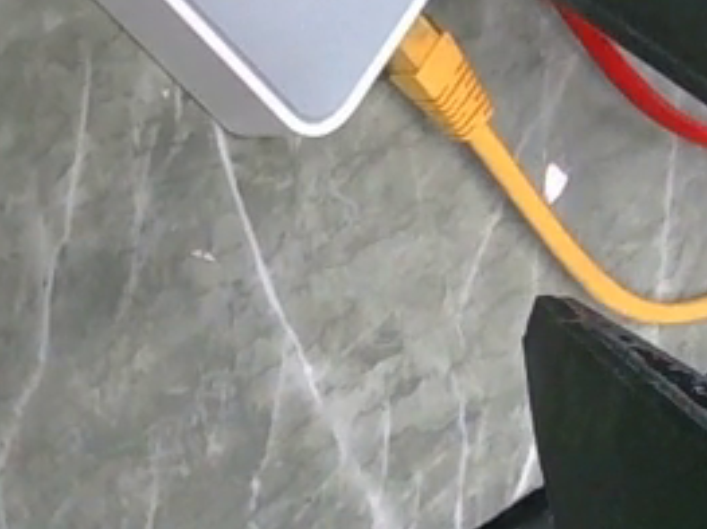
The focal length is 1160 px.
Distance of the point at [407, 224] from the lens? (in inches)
About 10.3 in
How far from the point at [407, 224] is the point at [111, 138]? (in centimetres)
About 7.7 cm
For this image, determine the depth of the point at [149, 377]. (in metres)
About 0.222 m
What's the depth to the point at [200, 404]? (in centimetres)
About 23.1 cm
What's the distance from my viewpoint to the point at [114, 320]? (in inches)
About 8.5 in
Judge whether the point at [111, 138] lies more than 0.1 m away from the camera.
Yes
